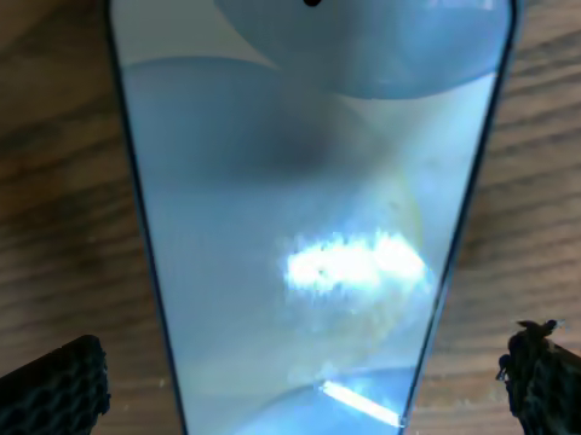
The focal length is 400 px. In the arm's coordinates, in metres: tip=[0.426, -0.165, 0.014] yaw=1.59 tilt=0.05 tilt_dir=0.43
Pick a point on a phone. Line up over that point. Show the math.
Phone: pixel (309, 104)
Going straight down, the gripper lands at: (290, 320)
Error right in the picture ≈ 0.003 m
Error up in the picture ≈ 0.058 m
Picture right, in the arm's axes = (cos(yaw), sin(yaw)) = (cos(1.59), sin(1.59)) = (-0.019, 1.000)
Picture up, in the arm's axes = (-sin(yaw), cos(yaw)) = (-1.000, -0.019)
Move = error right × picture right + error up × picture up = 0.003 × (-0.019, 1.000) + 0.058 × (-1.000, -0.019) = (-0.058, 0.002) m
New position = tip + move = (0.426, -0.165) + (-0.058, 0.002) = (0.368, -0.163) m
Distance to move = √((-0.058)² + 0.002²) = 0.058 m
Lined up before the move (within 0.02 m)? 0.058 ≥ 0.02, so no
